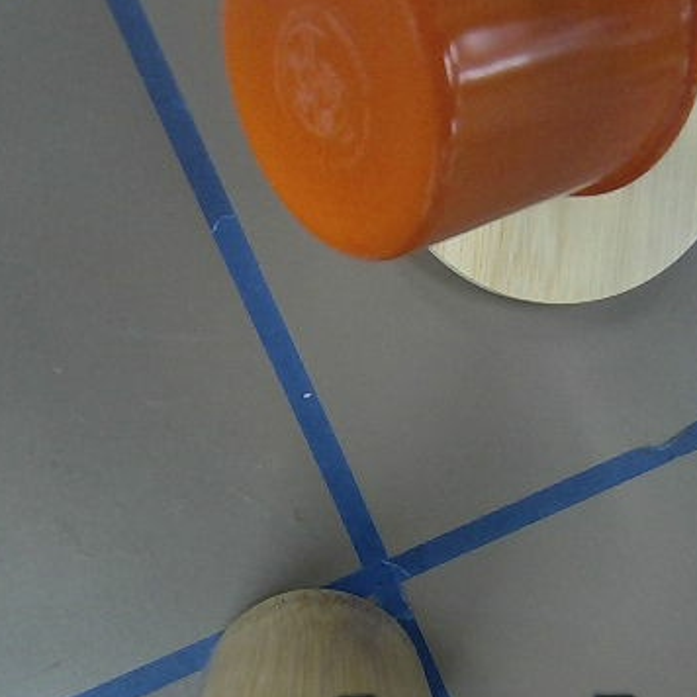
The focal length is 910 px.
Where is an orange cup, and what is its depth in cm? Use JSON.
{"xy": [427, 92], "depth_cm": 14.8}
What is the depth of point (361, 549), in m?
0.33
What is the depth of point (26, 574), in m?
0.32
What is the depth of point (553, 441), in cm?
33.0
